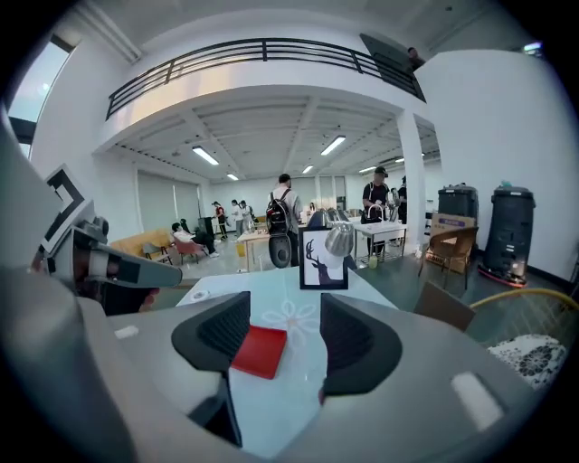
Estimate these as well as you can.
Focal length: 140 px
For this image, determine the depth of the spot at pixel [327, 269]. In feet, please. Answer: It's roughly 1.3 feet from the lens.
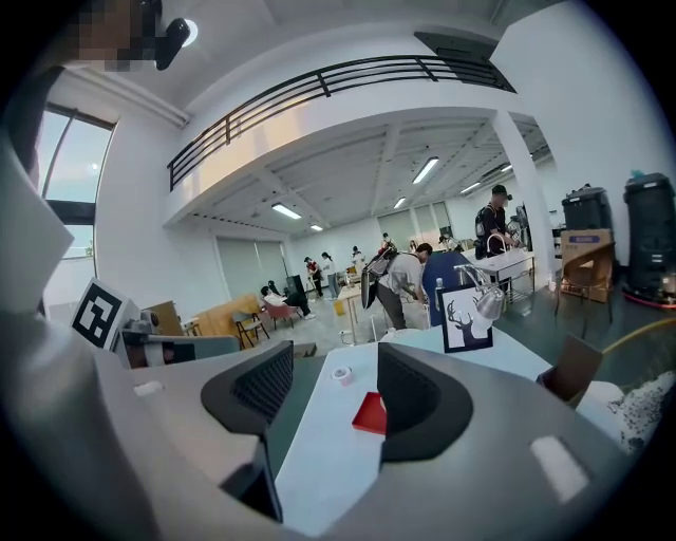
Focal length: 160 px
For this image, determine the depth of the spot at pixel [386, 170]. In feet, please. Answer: It's roughly 9.1 feet from the lens.
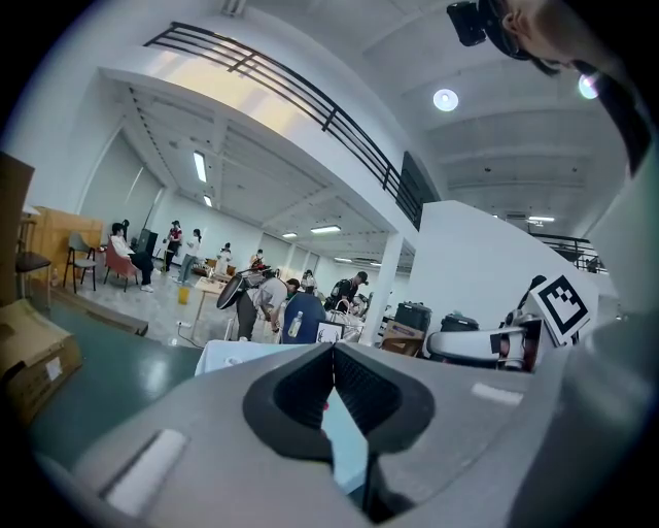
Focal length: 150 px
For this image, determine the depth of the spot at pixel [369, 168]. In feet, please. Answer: It's roughly 7.7 feet from the lens.
